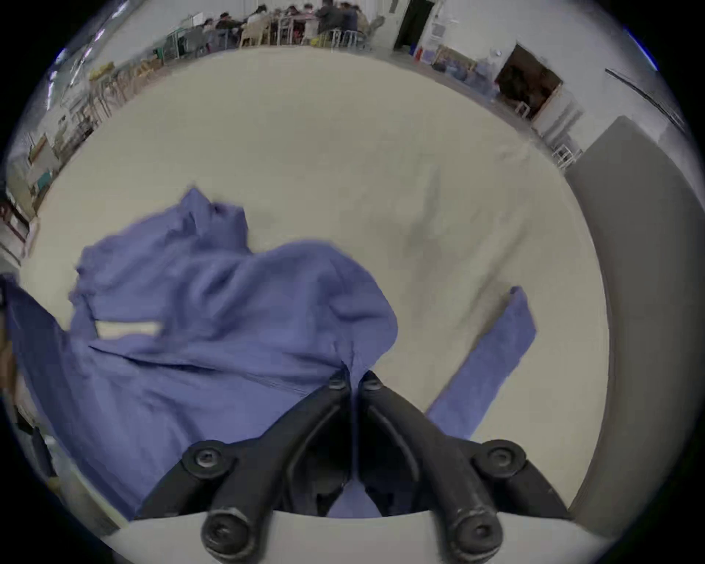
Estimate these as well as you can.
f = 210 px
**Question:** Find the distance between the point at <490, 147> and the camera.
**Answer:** about 37.5 cm

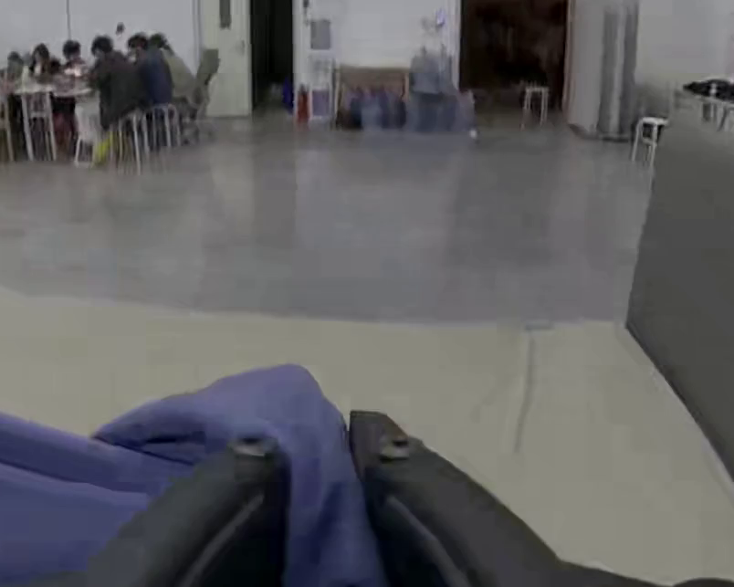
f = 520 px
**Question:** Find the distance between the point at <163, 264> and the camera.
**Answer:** about 267.2 cm

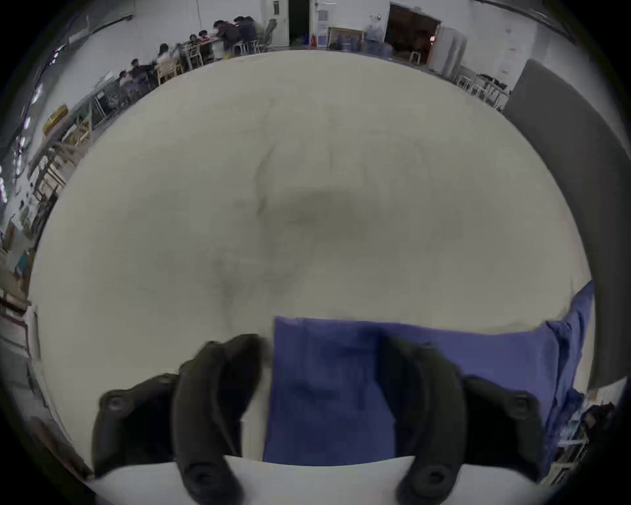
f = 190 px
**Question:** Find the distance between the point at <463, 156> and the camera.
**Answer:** about 18.8 cm

